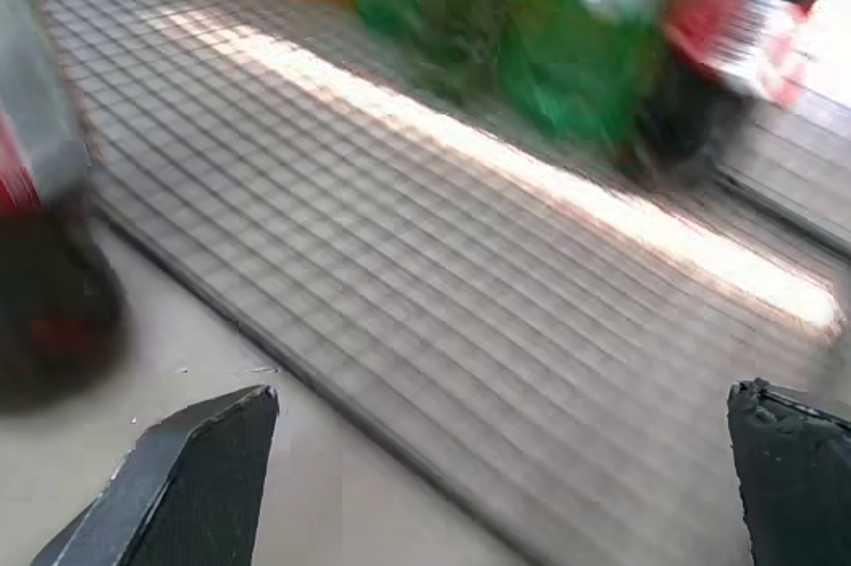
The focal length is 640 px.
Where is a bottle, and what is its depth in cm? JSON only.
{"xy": [580, 41], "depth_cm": 31.9}
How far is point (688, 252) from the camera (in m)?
0.314
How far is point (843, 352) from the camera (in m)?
0.283
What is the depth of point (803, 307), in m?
0.302
